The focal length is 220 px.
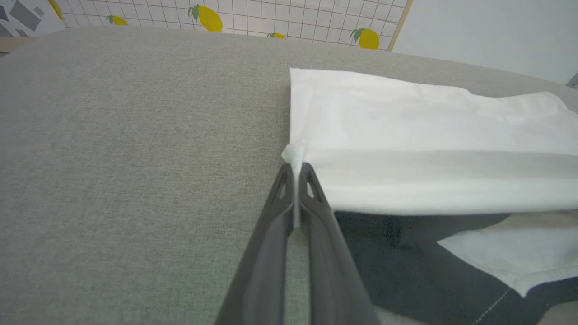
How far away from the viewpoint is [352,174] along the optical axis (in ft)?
0.559

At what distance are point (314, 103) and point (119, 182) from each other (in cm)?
17.3

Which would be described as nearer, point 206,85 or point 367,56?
point 206,85

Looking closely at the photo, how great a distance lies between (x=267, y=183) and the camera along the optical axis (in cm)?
16.9

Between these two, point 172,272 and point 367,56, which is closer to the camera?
point 172,272

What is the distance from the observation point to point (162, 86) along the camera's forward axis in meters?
0.236

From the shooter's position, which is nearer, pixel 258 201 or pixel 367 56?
pixel 258 201

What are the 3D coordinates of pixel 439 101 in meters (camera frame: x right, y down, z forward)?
(0.176, -0.063, 0.255)

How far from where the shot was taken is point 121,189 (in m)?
0.156

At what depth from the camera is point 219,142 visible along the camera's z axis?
19.1 centimetres

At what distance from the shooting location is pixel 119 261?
12.7cm

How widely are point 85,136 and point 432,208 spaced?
0.912 ft

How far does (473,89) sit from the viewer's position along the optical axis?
0.318m

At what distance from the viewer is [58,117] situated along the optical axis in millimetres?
196

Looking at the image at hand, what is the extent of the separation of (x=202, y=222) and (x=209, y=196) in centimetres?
1.9

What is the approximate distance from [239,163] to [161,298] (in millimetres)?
98

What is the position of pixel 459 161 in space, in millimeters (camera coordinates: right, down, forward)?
(145, 6, 186)

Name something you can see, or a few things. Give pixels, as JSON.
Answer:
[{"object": "white hem", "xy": [296, 156]}]
